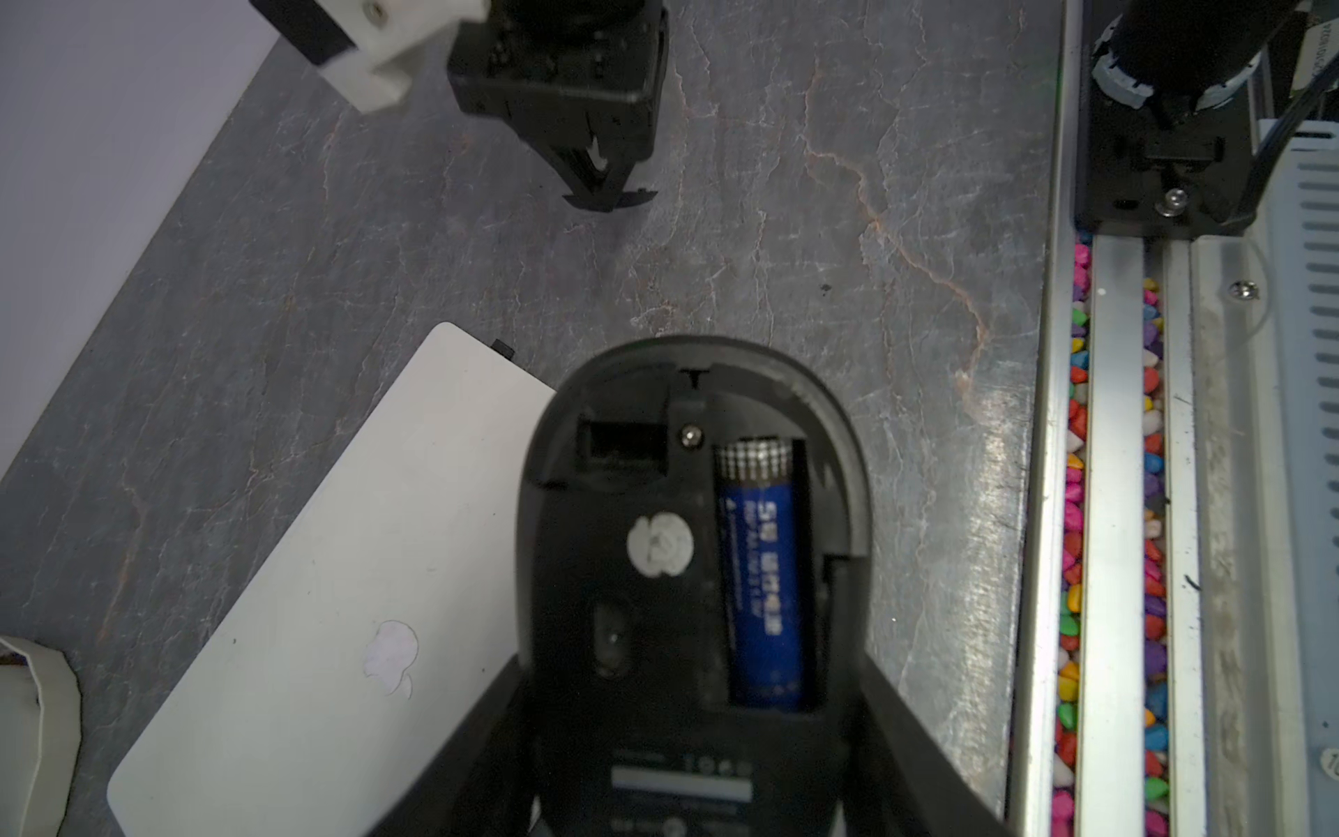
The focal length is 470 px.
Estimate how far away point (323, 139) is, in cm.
41.7
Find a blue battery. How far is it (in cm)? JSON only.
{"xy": [764, 572], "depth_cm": 7.1}
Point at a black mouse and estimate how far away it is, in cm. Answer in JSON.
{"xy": [689, 464], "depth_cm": 7.0}
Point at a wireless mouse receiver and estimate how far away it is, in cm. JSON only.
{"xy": [504, 349], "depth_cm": 29.9}
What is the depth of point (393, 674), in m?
0.245
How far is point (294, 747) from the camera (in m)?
0.250
